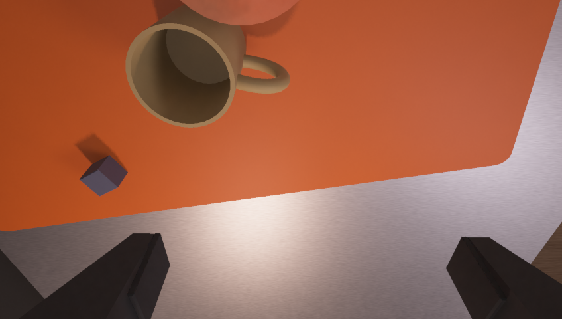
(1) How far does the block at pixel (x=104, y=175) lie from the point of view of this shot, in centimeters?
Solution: Somewhere near 29.9 centimeters.
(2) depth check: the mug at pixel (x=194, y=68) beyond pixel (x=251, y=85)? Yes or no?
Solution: Yes.
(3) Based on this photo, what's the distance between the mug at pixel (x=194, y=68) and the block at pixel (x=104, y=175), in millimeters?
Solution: 142 millimeters
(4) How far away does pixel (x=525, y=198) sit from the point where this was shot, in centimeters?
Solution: Approximately 35.1 centimeters.
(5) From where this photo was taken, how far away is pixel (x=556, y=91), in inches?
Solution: It's about 10.8 inches away.
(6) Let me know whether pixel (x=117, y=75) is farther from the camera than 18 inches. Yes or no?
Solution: No.
